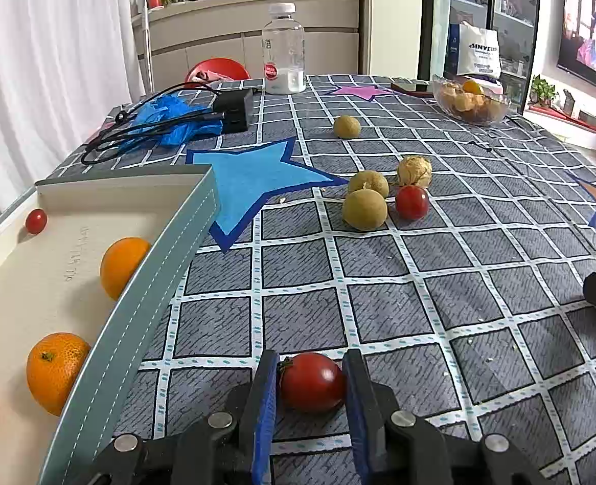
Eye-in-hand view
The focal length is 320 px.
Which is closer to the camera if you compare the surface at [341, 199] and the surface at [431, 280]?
the surface at [431, 280]

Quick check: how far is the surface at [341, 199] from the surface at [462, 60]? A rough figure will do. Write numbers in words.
one hundred seventy-three centimetres

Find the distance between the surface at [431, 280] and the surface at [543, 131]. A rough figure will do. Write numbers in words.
forty-four centimetres

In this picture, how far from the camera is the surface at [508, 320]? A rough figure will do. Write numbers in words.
thirteen centimetres

